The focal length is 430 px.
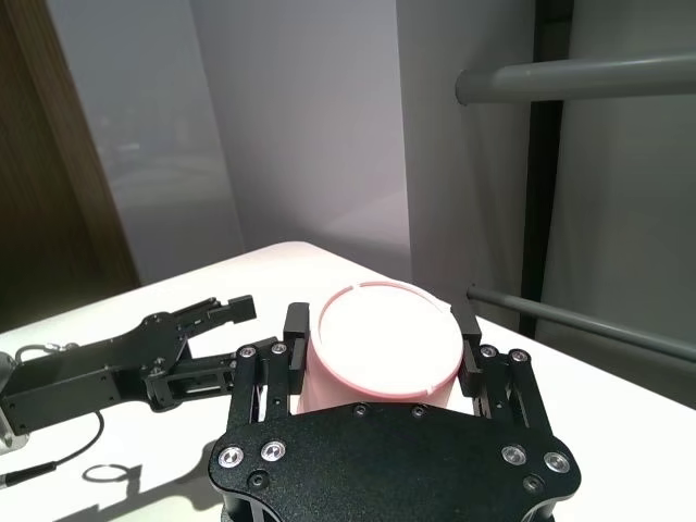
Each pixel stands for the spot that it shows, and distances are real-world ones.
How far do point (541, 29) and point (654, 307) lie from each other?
0.535 meters

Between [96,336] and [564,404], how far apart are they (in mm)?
528

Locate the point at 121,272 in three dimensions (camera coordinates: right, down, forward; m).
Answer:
(-0.463, 0.014, 0.859)

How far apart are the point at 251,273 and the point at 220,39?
448 mm

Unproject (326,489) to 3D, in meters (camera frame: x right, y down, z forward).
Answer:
(-0.005, 0.051, 0.096)

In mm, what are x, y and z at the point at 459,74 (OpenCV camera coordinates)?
(159, -279, 622)

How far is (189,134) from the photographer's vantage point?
860 mm

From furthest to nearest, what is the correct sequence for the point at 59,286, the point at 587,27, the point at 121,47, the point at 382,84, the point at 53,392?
the point at 59,286 → the point at 121,47 → the point at 587,27 → the point at 382,84 → the point at 53,392

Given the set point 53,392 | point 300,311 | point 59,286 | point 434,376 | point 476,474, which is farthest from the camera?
point 59,286

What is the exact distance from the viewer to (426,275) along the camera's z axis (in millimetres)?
677

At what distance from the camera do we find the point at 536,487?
0.320ft

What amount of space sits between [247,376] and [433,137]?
0.540 m

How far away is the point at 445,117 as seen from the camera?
0.621 meters

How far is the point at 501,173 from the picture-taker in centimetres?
78.3

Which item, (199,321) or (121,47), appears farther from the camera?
(121,47)

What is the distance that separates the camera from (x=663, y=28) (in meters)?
0.607

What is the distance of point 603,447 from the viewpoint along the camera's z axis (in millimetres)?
307

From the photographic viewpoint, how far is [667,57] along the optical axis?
0.463m

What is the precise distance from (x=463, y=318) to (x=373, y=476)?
0.289 ft

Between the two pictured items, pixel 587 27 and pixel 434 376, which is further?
pixel 587 27

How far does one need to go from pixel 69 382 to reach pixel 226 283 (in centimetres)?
40.3

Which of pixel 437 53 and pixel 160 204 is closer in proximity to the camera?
pixel 437 53

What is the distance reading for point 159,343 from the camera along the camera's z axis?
0.267 metres
